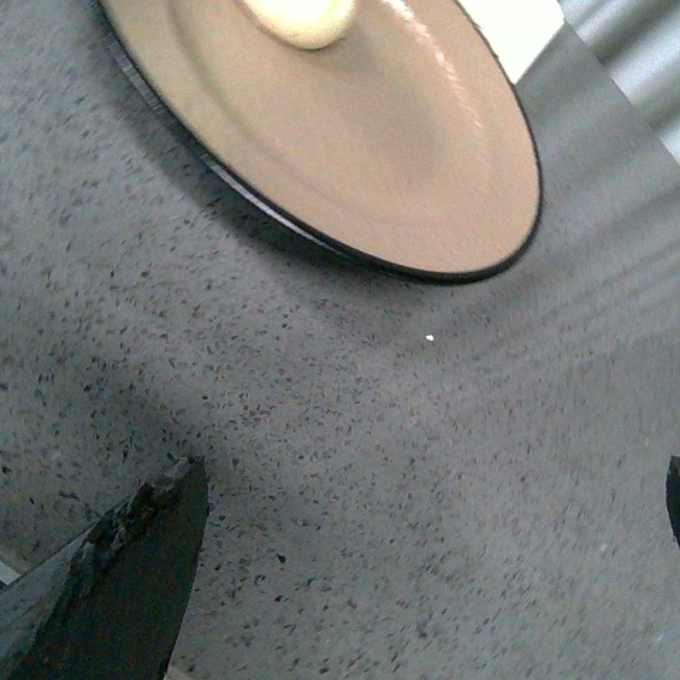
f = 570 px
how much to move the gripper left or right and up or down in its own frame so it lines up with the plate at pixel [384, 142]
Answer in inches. 0.3 left / 0.8 up
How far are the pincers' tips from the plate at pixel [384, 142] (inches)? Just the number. 7.9
